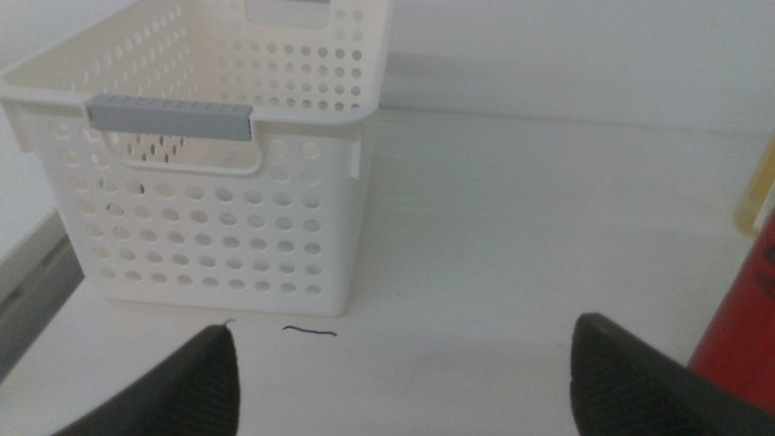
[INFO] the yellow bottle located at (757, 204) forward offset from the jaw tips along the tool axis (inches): 12.3
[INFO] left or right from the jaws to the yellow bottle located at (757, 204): right
